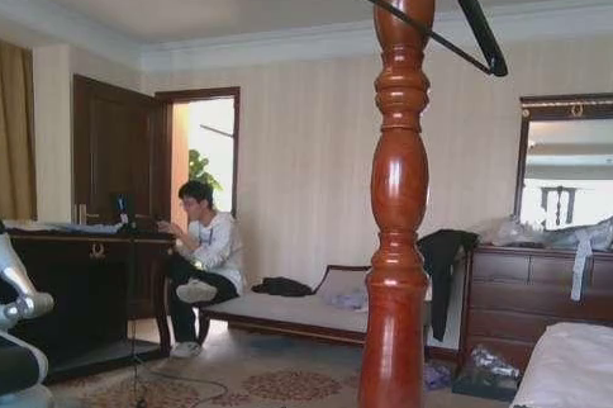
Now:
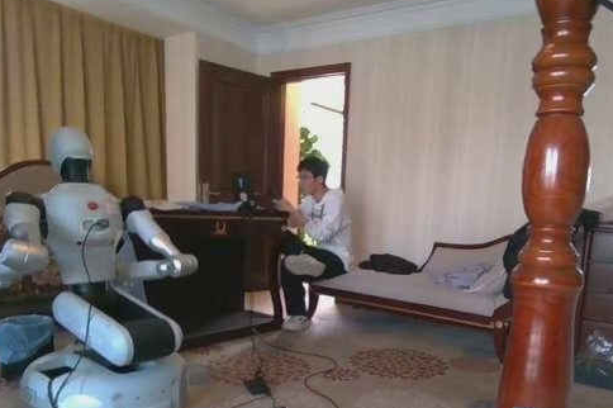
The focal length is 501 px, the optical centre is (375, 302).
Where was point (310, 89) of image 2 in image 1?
[199, 111]
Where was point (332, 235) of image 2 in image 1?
[223, 260]
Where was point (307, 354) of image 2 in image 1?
[195, 380]
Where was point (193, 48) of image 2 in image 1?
[66, 62]
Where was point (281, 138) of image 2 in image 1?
[168, 160]
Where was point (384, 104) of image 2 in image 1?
[274, 129]
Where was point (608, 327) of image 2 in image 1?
[490, 341]
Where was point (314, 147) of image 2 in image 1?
[205, 170]
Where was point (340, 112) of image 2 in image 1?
[230, 135]
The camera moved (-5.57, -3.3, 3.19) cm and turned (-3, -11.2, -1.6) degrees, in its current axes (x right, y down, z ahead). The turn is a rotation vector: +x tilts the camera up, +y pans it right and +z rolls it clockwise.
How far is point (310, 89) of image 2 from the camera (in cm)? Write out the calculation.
In image 1: (199, 111)
Lens distortion: small
With the camera's turn undone = (199, 111) rotated by (3, 11.2, 1.6) degrees = (306, 87)
Shift in x = 306 − 310 = -4 px, too small to triangulate
Depth by eye ≈ 484.1 cm
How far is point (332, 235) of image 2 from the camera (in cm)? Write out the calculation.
In image 1: (223, 260)
Lens distortion: small
With the camera's turn undone = (223, 260) rotated by (3, 11.2, 1.6) degrees = (326, 233)
Shift in x = 326 − 332 = -6 px, too small to triangulate
Depth by eye ≈ 357.1 cm
